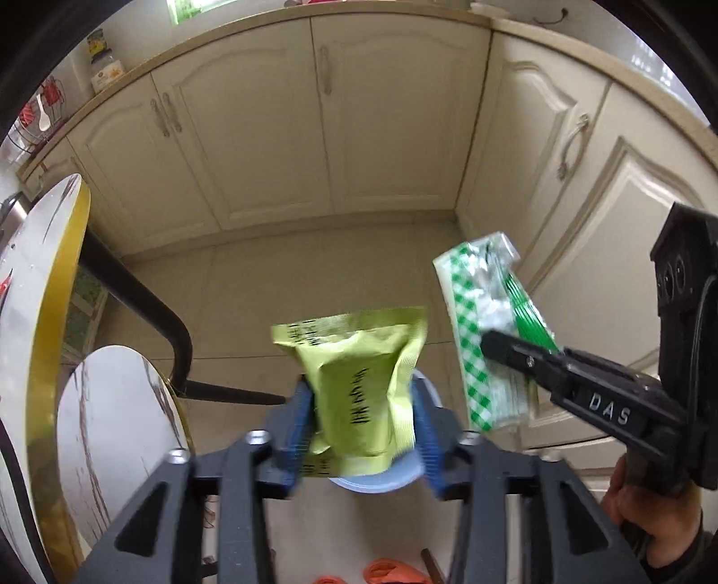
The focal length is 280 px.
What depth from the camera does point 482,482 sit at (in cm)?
5.9

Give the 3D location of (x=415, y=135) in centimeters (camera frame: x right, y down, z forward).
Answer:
(16.1, -51.9, 69.4)

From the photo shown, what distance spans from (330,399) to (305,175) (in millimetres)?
859

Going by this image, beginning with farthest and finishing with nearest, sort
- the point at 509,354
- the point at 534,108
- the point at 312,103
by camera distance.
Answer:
the point at 312,103 > the point at 534,108 > the point at 509,354

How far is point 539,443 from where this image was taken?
559mm

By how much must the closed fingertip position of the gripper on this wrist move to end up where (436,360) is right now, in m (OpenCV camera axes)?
(0.217, 0.094, 0.643)

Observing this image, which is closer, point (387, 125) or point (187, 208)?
point (387, 125)

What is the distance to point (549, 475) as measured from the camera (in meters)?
0.06

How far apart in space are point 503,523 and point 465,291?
17.4cm

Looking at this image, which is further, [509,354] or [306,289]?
[306,289]

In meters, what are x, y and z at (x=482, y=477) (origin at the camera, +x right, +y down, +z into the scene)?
(0.032, 0.042, 0.060)

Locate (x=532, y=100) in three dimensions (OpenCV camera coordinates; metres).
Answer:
(0.374, -0.462, 0.393)

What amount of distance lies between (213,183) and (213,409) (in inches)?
27.77

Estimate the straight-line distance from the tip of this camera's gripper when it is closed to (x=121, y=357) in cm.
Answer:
39.3

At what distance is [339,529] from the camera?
571 millimetres

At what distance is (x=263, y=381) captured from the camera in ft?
2.50

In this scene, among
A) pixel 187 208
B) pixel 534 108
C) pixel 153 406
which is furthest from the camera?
pixel 187 208

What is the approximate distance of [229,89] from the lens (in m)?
0.50

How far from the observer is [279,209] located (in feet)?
3.03

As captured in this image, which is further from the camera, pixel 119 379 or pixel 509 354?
pixel 119 379

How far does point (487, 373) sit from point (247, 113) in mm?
807

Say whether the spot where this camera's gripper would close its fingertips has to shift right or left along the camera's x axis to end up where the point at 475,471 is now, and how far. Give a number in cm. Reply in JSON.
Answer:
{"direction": "right", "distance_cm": 3.1}

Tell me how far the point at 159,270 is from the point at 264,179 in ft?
2.04

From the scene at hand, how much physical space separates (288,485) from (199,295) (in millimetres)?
1012

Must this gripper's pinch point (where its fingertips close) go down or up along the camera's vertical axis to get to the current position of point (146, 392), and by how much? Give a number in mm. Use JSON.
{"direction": "down", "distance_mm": 68}

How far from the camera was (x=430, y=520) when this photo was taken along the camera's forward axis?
573 millimetres

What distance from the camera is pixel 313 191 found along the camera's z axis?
87.2 centimetres
